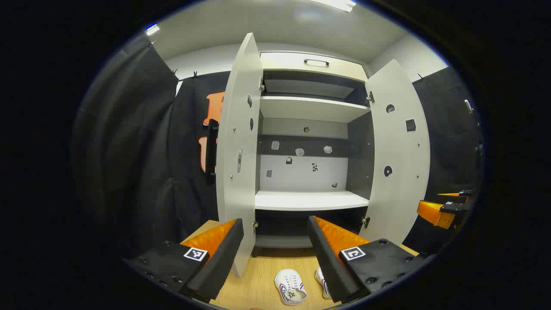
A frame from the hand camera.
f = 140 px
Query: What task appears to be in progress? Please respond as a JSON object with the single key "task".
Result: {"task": "placing white shoes into a cabinet"}
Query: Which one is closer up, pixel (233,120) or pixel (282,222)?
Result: pixel (233,120)
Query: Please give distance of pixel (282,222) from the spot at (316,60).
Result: 97.6 cm
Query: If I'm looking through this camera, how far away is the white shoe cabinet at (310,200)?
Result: 50.3 cm
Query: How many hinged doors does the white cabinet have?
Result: The white cabinet has two hinged doors.
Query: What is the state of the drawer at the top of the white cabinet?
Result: It is shut.
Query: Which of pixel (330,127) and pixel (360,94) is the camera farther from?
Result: pixel (330,127)
